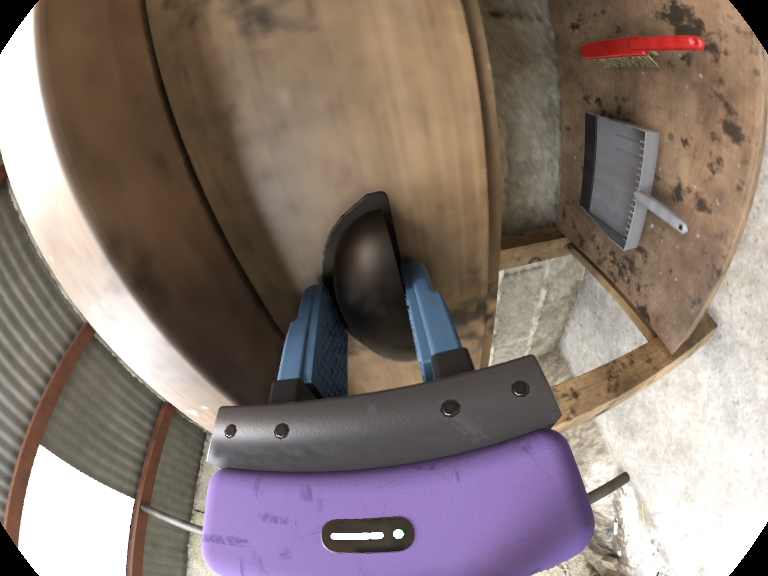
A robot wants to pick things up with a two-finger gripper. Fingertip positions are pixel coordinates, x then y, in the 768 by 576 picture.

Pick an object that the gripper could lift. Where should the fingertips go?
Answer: [[638, 33], [643, 64]]

